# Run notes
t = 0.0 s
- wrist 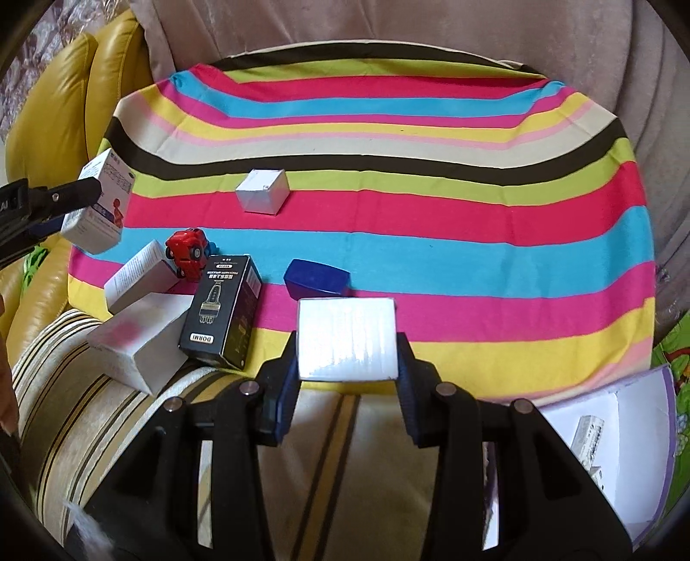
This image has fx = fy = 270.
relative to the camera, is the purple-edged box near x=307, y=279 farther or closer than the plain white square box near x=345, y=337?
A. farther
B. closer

A.

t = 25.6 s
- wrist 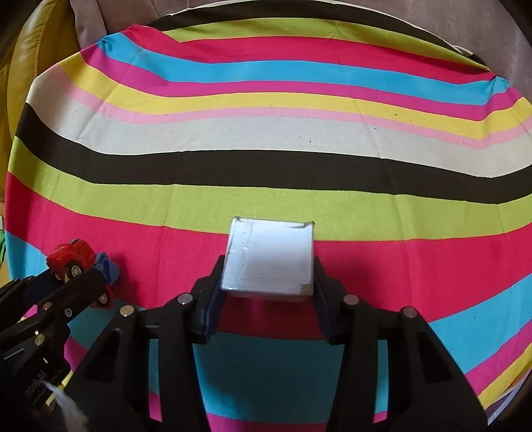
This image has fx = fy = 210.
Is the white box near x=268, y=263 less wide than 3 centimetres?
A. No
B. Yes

A.

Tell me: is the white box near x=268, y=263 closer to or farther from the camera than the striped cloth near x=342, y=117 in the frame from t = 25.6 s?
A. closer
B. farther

A.

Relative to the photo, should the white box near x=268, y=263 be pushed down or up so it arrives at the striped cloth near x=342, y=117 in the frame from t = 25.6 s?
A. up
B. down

A.

